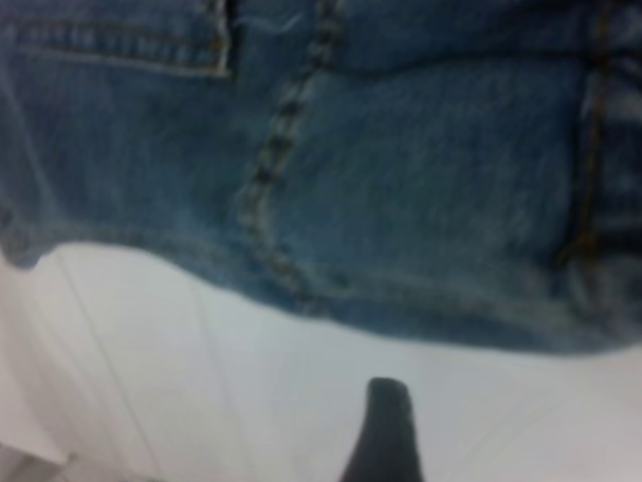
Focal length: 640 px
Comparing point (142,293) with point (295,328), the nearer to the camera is point (295,328).
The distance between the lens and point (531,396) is 0.19 m.
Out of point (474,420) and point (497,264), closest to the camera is point (497,264).
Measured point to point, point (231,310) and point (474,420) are 0.10 m apart.
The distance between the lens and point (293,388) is 0.25 m.
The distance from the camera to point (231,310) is 0.25 m.
